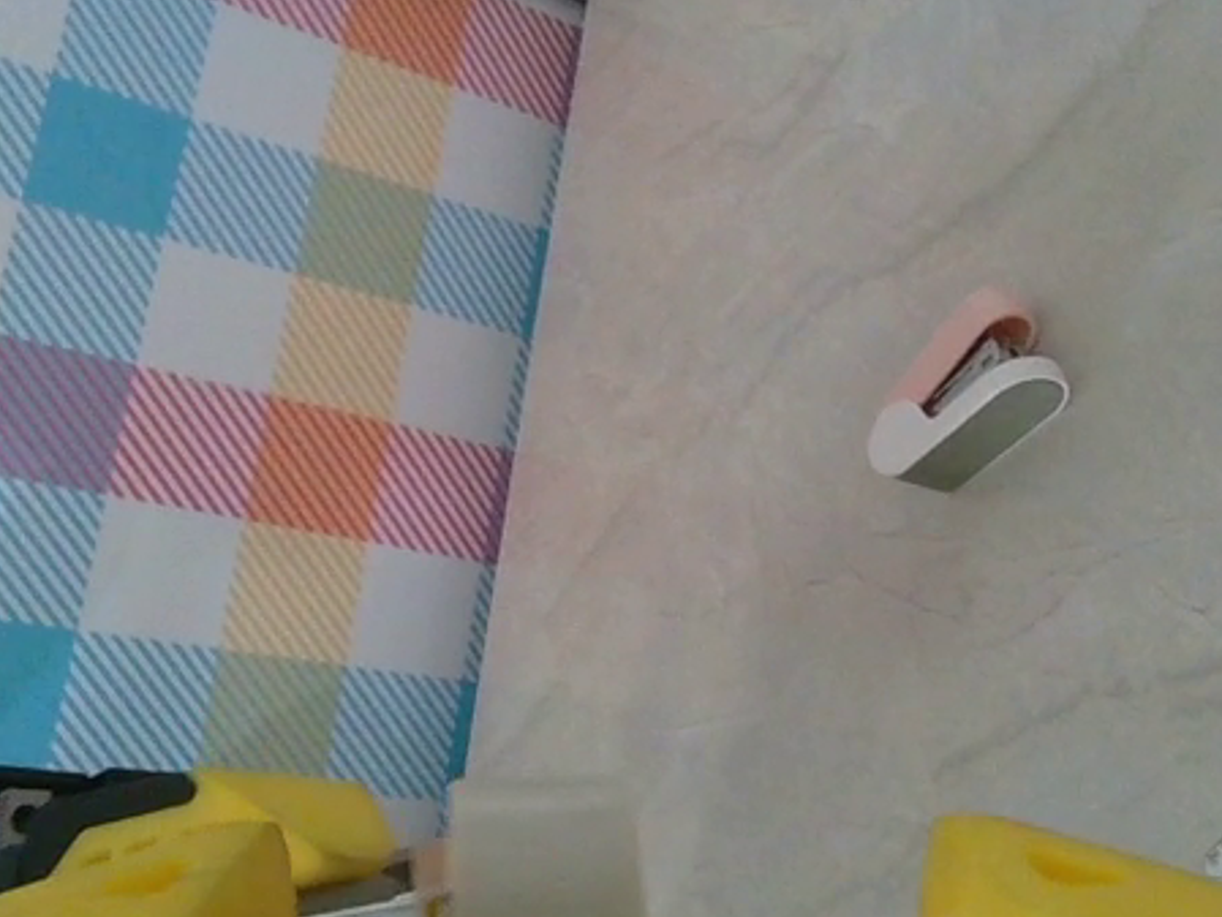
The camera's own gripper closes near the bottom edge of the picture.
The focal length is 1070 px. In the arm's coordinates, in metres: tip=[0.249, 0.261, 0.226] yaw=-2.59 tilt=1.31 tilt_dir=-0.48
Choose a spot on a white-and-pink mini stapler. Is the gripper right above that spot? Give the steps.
White-and-pink mini stapler: at (967, 393)
Spot straight below the gripper: right of the image
Gap right in the image ≈ -0.101 m
Gap up in the image ≈ 0.168 m
Image right, in the arm's axes = (cos(yaw), sin(yaw)) = (cos(-2.59), sin(-2.59)) = (-0.852, -0.524)
Image up, in the arm's axes = (-sin(yaw), cos(yaw)) = (0.524, -0.852)
Move = gap right · image right + gap up · image up = -0.101 · (-0.852, -0.524) + 0.168 · (0.524, -0.852) = (0.174, -0.090) m
New position = tip + move = (0.249, 0.261) + (0.174, -0.090) = (0.423, 0.171) m
Distance to move = √(0.174² + (-0.090)²) = 0.196 m
Lined up (within 0.02 m)? 0.196 ≥ 0.02, so no
